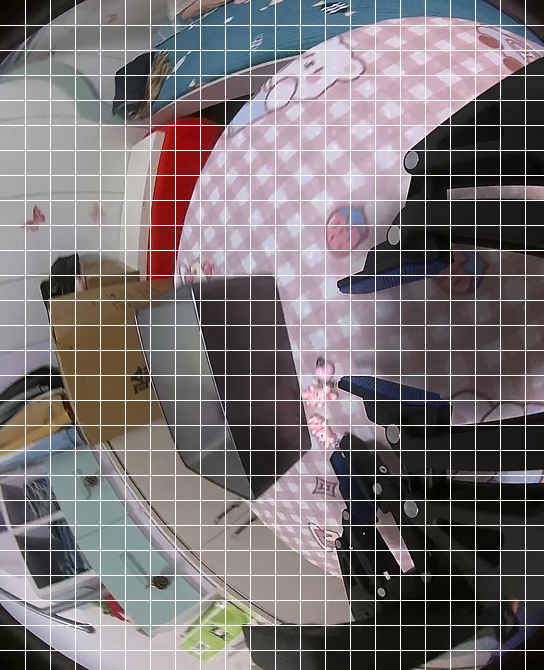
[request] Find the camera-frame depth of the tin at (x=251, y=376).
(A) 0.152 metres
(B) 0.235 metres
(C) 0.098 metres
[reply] A
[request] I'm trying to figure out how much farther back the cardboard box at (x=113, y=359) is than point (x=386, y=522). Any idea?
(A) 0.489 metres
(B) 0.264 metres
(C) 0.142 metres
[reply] A
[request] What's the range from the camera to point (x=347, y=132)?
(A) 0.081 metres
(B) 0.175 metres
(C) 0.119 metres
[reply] C
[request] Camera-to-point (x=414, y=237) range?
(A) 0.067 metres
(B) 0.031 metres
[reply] A
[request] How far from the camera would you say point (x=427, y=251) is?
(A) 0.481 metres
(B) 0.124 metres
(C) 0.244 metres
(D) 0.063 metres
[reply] D
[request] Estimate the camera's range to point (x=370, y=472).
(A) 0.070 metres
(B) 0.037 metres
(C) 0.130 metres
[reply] C
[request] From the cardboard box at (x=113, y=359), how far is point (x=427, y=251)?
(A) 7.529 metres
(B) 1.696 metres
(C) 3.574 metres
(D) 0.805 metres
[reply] D
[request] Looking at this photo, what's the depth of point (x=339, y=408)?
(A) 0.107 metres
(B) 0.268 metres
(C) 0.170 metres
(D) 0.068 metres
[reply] C
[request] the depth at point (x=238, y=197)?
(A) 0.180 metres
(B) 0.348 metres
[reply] A
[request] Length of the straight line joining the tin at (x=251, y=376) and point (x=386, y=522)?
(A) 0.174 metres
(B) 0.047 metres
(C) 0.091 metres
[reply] A
